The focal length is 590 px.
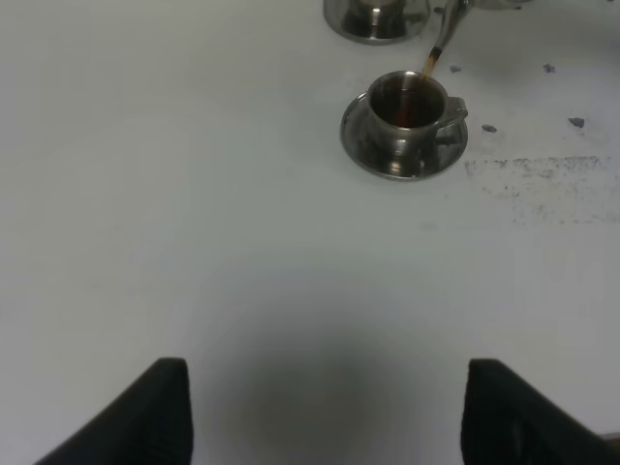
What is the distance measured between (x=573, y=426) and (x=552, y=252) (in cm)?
33.4

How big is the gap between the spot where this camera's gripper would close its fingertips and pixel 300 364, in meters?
0.24

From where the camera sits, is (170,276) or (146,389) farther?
(170,276)

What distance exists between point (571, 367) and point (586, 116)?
0.21 metres

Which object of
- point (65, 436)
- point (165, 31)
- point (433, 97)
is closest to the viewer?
point (65, 436)

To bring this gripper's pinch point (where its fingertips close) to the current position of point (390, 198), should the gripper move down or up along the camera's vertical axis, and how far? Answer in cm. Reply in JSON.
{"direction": "up", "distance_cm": 5.8}

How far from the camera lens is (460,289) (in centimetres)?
38.8

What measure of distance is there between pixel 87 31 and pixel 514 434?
0.53 metres

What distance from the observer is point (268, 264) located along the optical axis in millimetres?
397

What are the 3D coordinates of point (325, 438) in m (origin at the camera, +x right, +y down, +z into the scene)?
(0.006, 0.115, 0.337)

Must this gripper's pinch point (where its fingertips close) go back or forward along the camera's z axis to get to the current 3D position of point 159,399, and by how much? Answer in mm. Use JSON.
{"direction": "back", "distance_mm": 24}

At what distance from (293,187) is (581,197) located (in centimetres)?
20.9

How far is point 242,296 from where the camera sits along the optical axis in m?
0.38

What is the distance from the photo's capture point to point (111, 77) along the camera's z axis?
1.603 feet

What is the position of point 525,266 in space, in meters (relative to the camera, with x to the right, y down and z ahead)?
(0.141, 0.021, 0.398)

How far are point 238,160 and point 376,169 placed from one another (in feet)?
0.34

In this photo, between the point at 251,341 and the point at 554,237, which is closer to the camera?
the point at 251,341

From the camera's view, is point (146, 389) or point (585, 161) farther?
point (585, 161)

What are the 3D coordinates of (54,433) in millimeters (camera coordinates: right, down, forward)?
(-148, 112, 338)

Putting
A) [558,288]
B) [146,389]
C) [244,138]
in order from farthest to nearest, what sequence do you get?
[244,138] > [558,288] > [146,389]

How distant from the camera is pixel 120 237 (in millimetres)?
407

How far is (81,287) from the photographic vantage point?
38.7cm

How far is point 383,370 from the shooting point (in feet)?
1.18

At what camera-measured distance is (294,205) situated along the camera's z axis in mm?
423

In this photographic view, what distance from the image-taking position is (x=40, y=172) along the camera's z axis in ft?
1.43

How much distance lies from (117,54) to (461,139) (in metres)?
0.29

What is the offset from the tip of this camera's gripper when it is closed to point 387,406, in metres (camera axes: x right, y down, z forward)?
(0.039, 0.070, 0.224)
